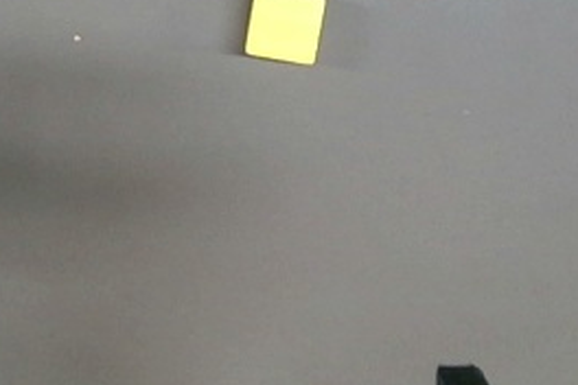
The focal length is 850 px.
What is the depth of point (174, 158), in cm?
66.3
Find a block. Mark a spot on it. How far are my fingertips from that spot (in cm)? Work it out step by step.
Where the fingertips would meet: pixel (188, 383), depth: about 16.4 cm
Block: pixel (283, 22), depth: about 59.8 cm
Ahead = object depth - fingertip depth = 59.8 - 16.4 = 43.4 cm
Right of the fingertips: about 3.8 cm
Down from the fingertips: about -9.7 cm
Straight-line distance = sqrt(ahead^2 + right^2 + down^2) = sqrt(43.4^2 + 3.8^2 + (-9.7)^2) = 44.6 cm
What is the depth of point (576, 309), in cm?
67.7
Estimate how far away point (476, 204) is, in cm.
66.5
